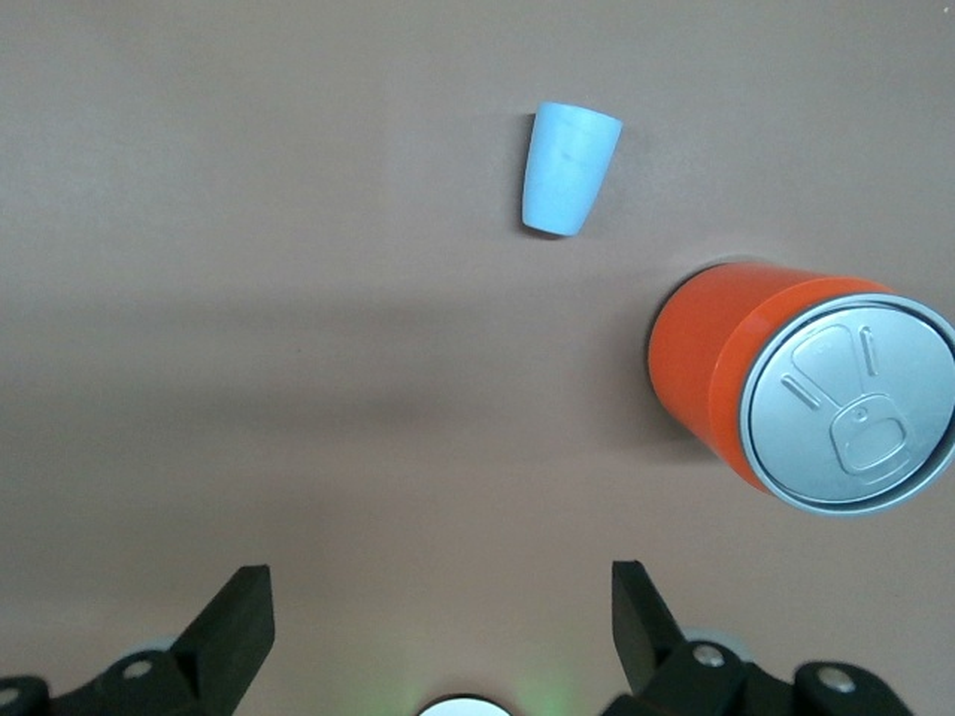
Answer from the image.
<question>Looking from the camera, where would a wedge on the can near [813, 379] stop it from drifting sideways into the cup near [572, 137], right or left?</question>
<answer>Left.</answer>
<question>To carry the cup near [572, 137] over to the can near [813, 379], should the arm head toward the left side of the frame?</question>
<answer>No.</answer>
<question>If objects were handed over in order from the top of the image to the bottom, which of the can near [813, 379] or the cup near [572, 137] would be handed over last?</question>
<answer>The can.</answer>
